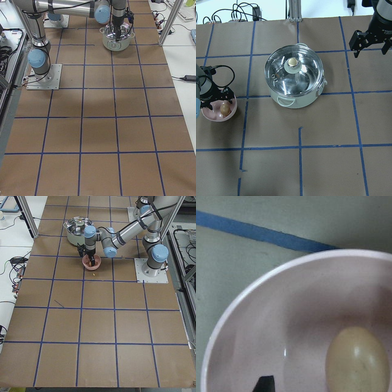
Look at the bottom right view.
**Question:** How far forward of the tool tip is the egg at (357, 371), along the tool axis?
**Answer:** 0.6 inches

